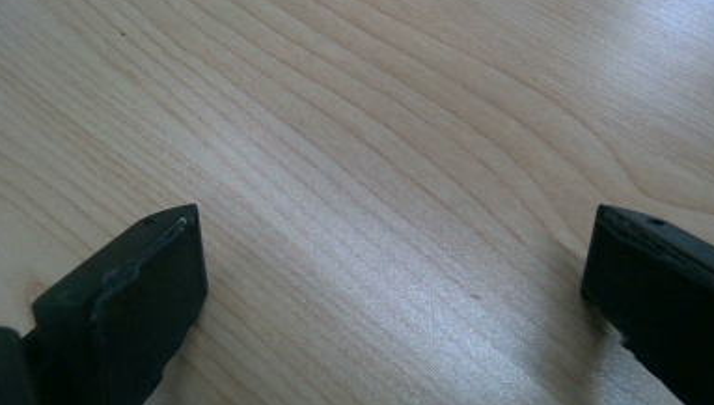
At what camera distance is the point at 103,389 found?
5.7 cm

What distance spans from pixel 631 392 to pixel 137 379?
0.325 ft

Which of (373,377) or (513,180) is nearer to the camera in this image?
(373,377)

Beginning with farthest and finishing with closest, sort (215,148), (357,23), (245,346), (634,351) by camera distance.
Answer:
1. (357,23)
2. (215,148)
3. (245,346)
4. (634,351)

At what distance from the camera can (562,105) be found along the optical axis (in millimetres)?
124

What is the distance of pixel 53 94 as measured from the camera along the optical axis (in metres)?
0.127

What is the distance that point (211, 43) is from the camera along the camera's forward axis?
136 millimetres

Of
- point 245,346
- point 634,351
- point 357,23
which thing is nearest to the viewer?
point 634,351

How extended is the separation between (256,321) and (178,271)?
0.092ft

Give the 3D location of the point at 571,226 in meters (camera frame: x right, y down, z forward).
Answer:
(0.056, 0.006, 0.106)

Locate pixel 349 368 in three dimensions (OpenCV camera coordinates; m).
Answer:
(-0.002, 0.037, 0.092)

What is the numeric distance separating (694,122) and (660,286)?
0.087 m

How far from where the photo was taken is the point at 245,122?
121 mm

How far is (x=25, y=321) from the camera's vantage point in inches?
3.76

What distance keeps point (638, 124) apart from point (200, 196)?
0.424 ft

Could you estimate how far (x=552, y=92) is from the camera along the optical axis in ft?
0.413

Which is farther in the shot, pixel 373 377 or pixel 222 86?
pixel 222 86

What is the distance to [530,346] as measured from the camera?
0.306 ft

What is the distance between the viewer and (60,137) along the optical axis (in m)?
0.120

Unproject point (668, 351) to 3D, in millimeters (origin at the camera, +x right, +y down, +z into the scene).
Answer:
(49, 23, 63)

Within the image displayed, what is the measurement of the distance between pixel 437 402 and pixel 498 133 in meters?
0.075

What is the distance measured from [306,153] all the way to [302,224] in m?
0.022

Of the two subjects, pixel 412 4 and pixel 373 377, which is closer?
pixel 373 377
